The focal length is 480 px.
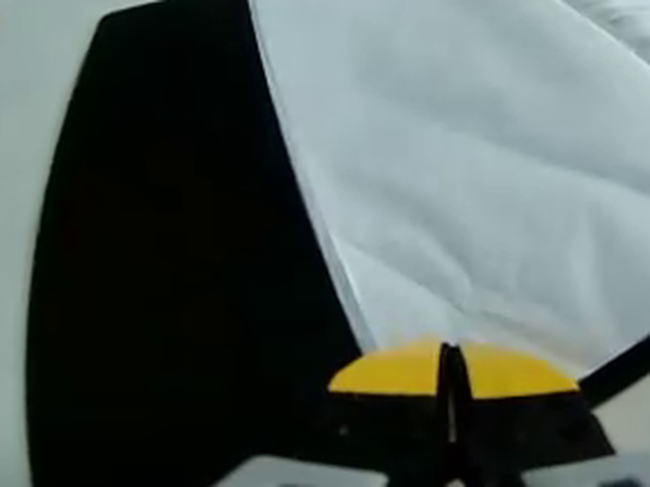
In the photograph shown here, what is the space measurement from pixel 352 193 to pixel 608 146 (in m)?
0.105

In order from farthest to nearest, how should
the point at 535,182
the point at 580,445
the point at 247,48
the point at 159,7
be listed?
the point at 159,7
the point at 247,48
the point at 535,182
the point at 580,445

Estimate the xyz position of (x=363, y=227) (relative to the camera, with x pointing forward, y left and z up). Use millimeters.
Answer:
(160, -13, 5)

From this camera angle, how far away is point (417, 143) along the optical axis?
182 mm

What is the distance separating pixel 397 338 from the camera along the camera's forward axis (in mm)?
134

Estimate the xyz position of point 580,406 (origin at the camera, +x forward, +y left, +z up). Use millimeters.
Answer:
(78, -45, -34)

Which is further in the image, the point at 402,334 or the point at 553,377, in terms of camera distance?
the point at 402,334

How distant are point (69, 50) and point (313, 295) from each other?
9.71 inches

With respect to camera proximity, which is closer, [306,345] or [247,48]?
[306,345]

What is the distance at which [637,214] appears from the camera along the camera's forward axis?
0.144 m

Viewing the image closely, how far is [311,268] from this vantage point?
0.154m

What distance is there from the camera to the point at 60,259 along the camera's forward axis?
0.536ft

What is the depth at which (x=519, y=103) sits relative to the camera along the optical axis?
189mm

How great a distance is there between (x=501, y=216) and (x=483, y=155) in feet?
0.103

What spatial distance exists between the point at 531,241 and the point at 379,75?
11.2 centimetres

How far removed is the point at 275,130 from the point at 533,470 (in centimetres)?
16.5

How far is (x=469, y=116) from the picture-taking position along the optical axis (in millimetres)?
188

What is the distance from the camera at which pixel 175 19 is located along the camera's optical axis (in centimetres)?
27.8

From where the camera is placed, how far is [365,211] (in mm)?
164

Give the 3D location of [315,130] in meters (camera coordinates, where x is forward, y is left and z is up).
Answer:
(0.194, 0.004, 0.046)

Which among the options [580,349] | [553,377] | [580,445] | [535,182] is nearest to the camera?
[580,445]

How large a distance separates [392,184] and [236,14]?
177 millimetres

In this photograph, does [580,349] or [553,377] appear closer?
[553,377]
